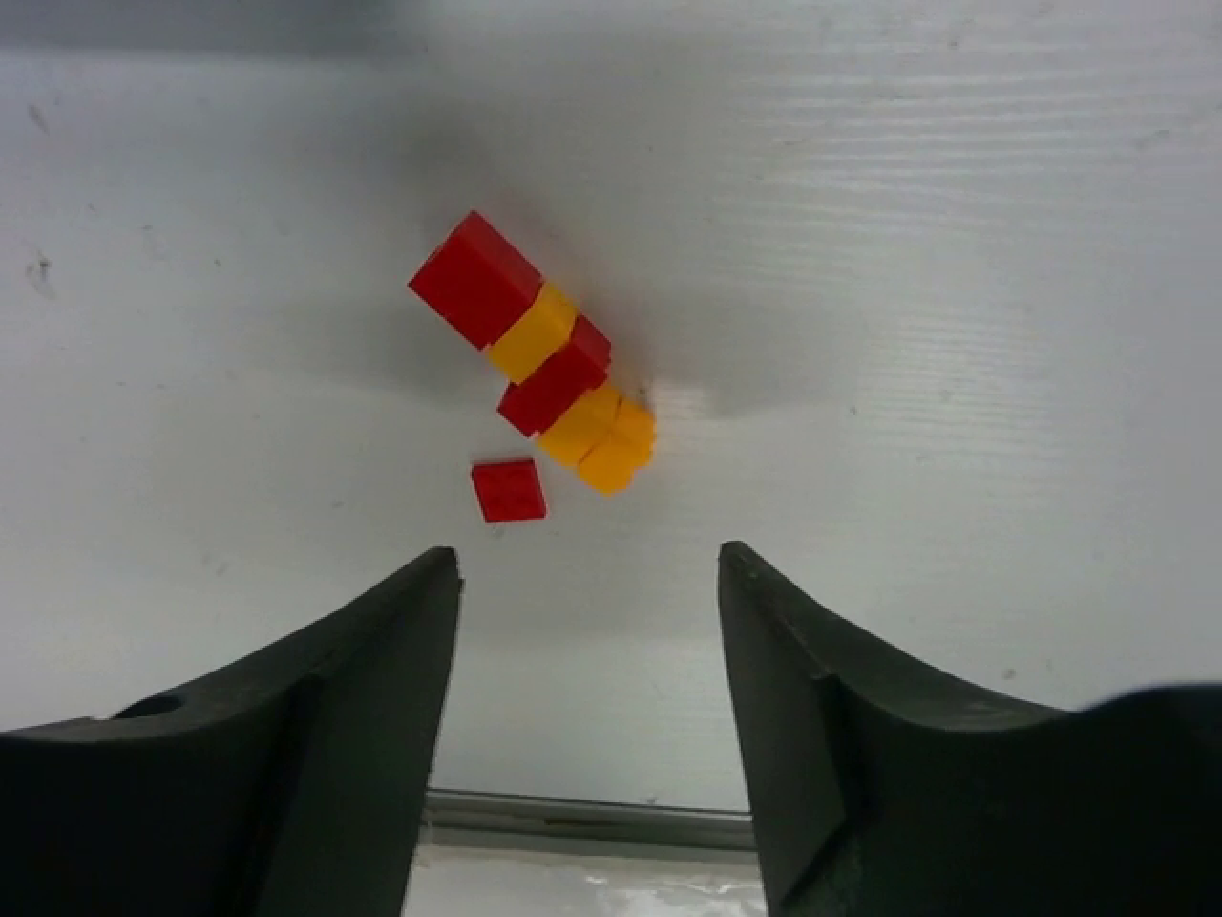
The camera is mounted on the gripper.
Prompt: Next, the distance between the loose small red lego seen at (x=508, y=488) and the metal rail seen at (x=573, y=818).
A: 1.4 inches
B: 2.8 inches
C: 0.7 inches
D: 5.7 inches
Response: D: 5.7 inches

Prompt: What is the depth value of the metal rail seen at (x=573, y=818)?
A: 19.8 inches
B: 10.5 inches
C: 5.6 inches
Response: B: 10.5 inches

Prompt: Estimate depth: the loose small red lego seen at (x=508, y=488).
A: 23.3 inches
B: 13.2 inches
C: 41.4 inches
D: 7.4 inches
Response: D: 7.4 inches

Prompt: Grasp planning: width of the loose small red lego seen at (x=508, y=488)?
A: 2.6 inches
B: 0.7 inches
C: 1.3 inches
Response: B: 0.7 inches

